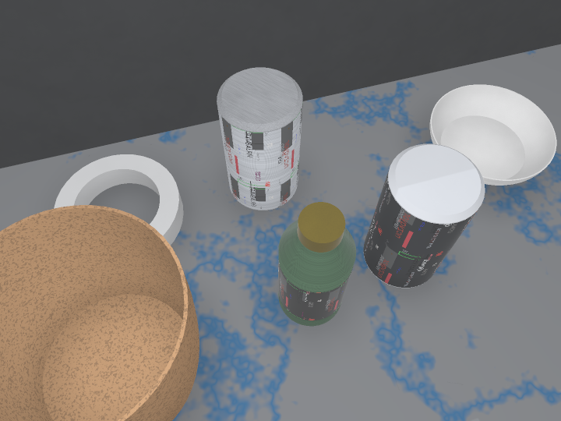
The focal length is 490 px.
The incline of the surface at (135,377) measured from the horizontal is 0°.
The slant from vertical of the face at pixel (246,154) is 0°.
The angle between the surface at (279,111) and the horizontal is 0°.
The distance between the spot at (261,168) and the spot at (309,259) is 10.9 centimetres.
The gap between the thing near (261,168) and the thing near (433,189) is 7.9 centimetres.
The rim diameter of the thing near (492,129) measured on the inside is 11.5 centimetres.
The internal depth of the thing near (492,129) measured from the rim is 2.7 centimetres.
